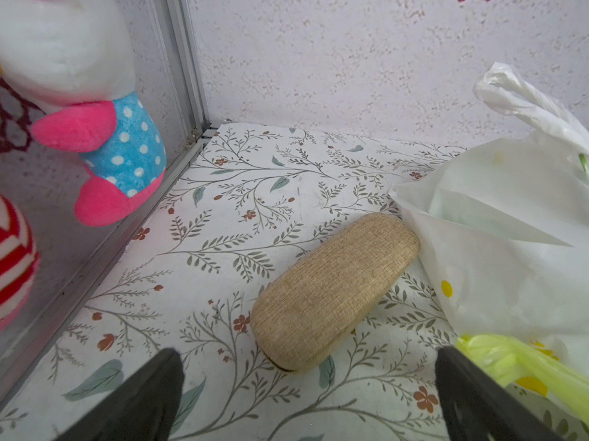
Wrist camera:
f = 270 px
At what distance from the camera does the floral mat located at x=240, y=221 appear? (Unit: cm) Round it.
27 centimetres.
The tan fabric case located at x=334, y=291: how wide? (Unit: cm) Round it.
6 centimetres.
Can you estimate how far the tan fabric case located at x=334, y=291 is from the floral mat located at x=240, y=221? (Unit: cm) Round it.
13 centimetres.
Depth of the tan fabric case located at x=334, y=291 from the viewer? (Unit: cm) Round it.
18 centimetres.
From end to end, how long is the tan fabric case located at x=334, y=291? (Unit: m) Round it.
0.15 metres.
